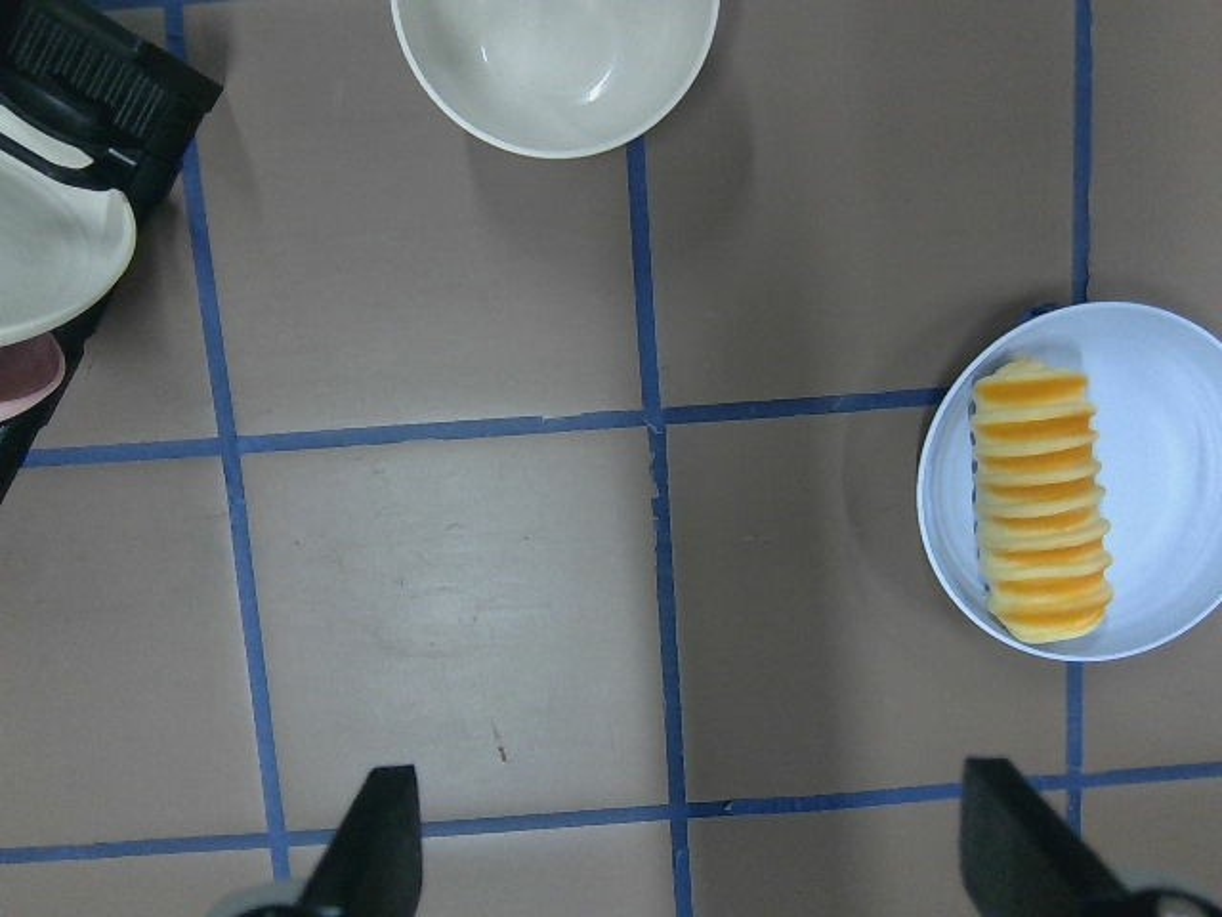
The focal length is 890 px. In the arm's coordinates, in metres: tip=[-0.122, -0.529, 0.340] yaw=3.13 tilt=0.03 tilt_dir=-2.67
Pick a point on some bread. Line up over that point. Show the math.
Bread: at (1039, 499)
Going straight down, the gripper lands at: (627, 502)
Offset right in the image: about 0.214 m
Offset up in the image: about 0.002 m
Image right, in the arm's axes = (cos(yaw), sin(yaw)) = (cos(3.13), sin(3.13)) = (-1.000, 0.012)
Image up, in the arm's axes = (-sin(yaw), cos(yaw)) = (-0.012, -1.000)
Move = offset right * image right + offset up * image up = 0.214 * (-1.000, 0.012) + 0.002 * (-0.012, -1.000) = (-0.214, 0.001) m
New position = tip + move = (-0.122, -0.529) + (-0.214, 0.001) = (-0.336, -0.528) m
Distance to move = sqrt((-0.214)^2 + 0.001^2) = 0.214 m
Already lined up (within 0.02 m)? 0.214 >= 0.02, so no
